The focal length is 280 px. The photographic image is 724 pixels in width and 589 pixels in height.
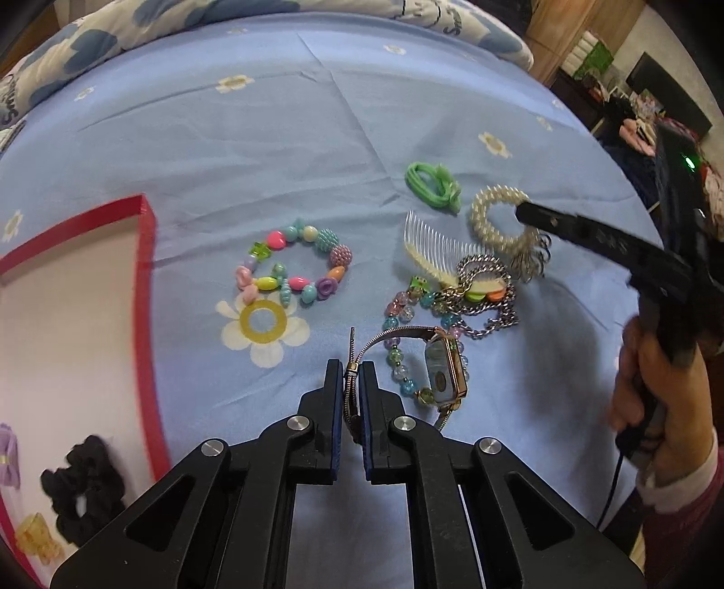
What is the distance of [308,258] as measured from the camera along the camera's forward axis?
166 millimetres

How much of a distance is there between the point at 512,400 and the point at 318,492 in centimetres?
12.8

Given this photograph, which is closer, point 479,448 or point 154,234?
point 479,448

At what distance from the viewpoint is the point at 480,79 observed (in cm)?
40.7

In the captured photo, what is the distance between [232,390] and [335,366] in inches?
2.25

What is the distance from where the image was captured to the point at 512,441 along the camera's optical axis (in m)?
0.137

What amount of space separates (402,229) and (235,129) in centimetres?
17.6

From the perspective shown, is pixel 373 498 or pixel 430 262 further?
pixel 430 262

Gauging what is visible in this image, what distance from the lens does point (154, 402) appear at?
4.32 inches

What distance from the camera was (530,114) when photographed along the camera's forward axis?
0.392m

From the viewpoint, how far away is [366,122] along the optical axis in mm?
236

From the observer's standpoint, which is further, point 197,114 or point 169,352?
point 197,114

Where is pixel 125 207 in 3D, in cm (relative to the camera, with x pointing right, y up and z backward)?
(-15.2, 6.2, -13.6)

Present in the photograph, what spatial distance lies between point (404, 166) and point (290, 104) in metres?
0.136

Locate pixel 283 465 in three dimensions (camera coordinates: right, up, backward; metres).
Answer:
(-0.017, -0.042, -0.061)

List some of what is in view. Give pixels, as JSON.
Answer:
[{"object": "clear hair comb", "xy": [434, 249]}, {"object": "silver chain", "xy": [490, 295]}, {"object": "black scrunchie", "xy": [83, 489]}, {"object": "pastel bead bracelet", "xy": [294, 263]}, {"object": "green hair tie", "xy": [431, 183]}, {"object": "glass-bead bracelet", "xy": [401, 317]}]

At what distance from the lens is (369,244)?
7.05 inches

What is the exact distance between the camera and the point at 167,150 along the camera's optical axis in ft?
0.602
